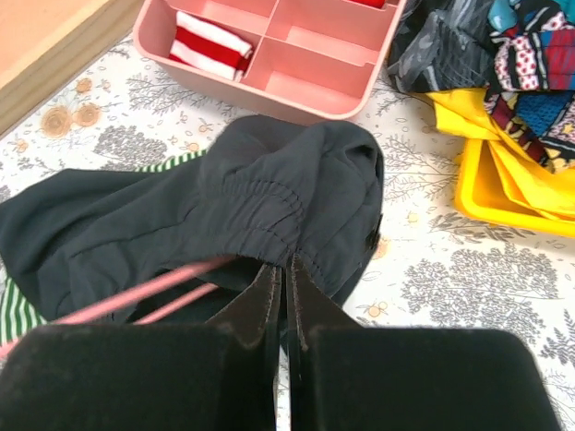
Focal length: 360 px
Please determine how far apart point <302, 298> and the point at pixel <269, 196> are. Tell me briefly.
Roughly 7.1 centimetres in a straight line.
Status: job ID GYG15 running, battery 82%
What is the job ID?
GYG15
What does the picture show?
A gripper is over a dark piece of fabric on a floral-patterned surface, with a pink divided container and a yellow container of colourful cloth nearby.
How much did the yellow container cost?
Can't tell from the photo.
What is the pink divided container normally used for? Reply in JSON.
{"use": "storing and sorting small items"}
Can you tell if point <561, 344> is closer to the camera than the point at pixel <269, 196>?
No.
